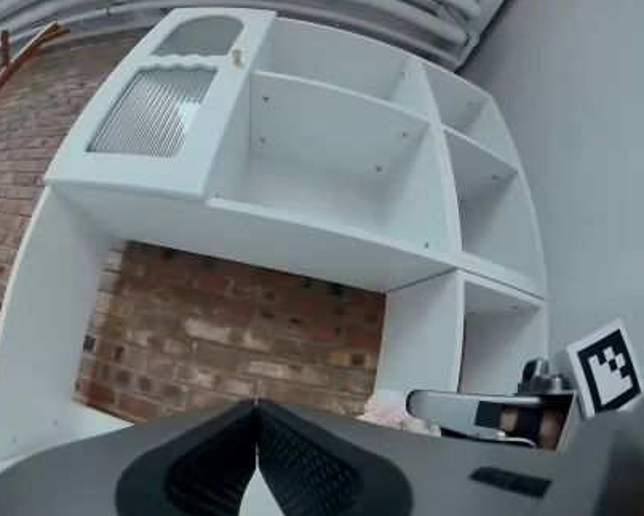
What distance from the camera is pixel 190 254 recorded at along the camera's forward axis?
567 mm

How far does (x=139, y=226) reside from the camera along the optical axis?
0.388m

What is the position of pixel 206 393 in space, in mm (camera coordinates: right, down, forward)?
(-262, 330, 481)

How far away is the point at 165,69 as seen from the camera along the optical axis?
1.192 feet

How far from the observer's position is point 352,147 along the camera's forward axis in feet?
1.972

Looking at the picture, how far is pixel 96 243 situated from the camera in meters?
0.383

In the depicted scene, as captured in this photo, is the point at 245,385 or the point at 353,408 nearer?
the point at 245,385

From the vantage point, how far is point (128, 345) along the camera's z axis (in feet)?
1.473

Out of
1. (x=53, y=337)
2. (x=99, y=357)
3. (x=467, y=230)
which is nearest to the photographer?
(x=53, y=337)

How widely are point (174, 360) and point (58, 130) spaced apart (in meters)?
1.036

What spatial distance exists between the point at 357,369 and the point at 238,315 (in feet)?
1.118

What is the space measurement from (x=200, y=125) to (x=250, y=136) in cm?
26.5

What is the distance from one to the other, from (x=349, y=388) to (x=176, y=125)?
69.6 centimetres

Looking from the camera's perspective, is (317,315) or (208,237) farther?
(317,315)

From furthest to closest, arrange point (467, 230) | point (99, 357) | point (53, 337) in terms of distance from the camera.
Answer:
point (467, 230) > point (99, 357) > point (53, 337)

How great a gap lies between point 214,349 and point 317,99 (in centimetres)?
61.6

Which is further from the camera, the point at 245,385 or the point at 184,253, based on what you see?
the point at 184,253

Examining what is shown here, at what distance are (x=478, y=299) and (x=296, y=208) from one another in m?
0.460

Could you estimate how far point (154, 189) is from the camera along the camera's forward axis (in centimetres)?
27.7

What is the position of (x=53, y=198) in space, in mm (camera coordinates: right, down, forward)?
(-439, -117, 245)

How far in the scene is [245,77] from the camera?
0.388m

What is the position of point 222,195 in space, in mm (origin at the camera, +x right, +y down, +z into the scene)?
(-177, -119, 414)

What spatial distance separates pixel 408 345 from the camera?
1.543 ft
